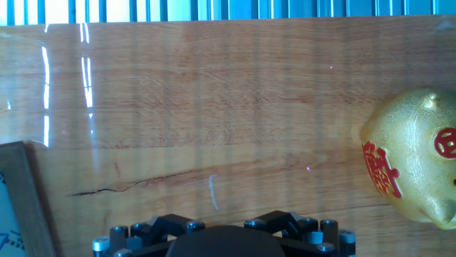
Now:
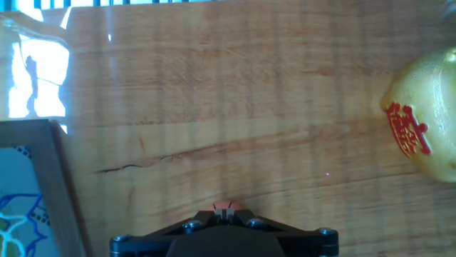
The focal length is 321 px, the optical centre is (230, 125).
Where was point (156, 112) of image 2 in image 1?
[132, 136]
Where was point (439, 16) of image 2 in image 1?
[428, 44]
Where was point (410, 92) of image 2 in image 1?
[385, 135]
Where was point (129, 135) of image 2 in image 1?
[104, 159]
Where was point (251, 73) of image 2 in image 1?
[230, 99]
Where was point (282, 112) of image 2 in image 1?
[260, 139]
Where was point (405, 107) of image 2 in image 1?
[379, 149]
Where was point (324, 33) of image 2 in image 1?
[306, 59]
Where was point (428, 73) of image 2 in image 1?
[404, 117]
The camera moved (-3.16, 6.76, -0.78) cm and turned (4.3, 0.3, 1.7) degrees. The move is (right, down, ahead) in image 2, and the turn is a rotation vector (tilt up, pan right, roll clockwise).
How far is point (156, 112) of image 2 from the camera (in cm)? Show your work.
Same point in image 1: (132, 136)
Lens distortion: small
Corrected for the turn = (132, 136) rotated by (-4.3, -0.3, -1.7) degrees = (130, 163)
Shift in y = 163 - 112 = 51 px
Pixels from centre = 163 - 125 = 38 px
Depth = (focal length · move down - pixels from centre · move ahead) / shift = (321 · 6.76 - 38 · (-0.78)) / 51 = (2169.96 - (-29.64)) / 51 = 2199.6 / 51 = 43.1 cm
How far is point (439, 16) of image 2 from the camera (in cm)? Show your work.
Same point in image 1: (428, 44)
Lens distortion: small
Corrected for the turn = (428, 44) rotated by (-4.3, -0.3, -1.7) degrees = (420, 64)
Shift in y = 64 - 16 = 48 px
Pixels from centre = 64 - 125 = -61 px
Depth = (focal length · move down - pixels from centre · move ahead) / shift = (321 · 6.76 - (-61) · (-0.78)) / 48 = (2169.96 - 47.58) / 48 = 2122.38 / 48 = 44.2 cm
